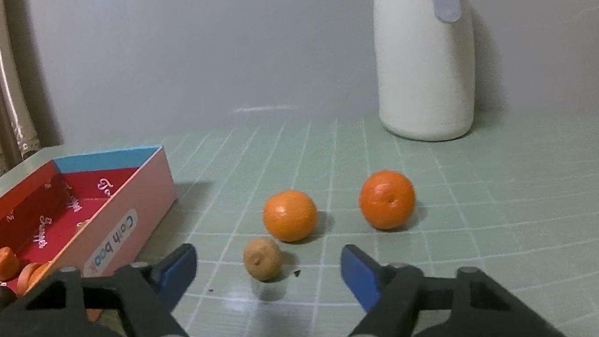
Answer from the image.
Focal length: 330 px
I'd like to know the width of the brown fruit at (261, 253). In cm, please. Tell me briefly.
=> I'd put it at 2.4 cm.
Could you estimate how far the orange at (388, 198) is from the camera? In cm, please. Tell me briefly.
=> I'd say 21.3 cm.
